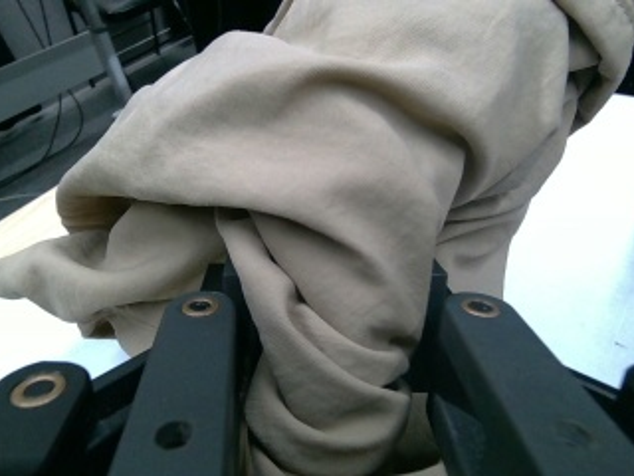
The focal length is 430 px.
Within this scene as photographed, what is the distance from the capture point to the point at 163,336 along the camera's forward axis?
2.64 inches

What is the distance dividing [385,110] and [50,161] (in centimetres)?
189.8

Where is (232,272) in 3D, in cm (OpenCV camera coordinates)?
(-1.7, 0.7, 8.4)

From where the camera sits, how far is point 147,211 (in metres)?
0.09

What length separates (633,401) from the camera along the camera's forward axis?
0.07m

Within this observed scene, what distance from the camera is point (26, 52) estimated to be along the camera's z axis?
1.61m

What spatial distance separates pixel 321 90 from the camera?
0.256 ft

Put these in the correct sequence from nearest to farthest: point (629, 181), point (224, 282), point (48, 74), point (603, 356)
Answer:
1. point (224, 282)
2. point (603, 356)
3. point (629, 181)
4. point (48, 74)

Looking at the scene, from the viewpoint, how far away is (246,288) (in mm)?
79

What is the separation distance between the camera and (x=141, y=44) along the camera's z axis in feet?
6.78

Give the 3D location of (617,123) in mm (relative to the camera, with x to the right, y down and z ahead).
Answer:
(264, -101, 398)

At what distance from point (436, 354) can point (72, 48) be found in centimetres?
185.4

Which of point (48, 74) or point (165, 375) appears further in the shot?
point (48, 74)

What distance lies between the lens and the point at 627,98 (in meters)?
0.42

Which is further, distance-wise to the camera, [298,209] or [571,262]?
[571,262]

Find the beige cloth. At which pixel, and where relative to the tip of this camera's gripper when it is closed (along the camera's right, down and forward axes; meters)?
(331, 179), offset (0.001, -0.012, -0.038)

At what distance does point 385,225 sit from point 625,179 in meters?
0.35

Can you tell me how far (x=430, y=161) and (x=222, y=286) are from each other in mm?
46
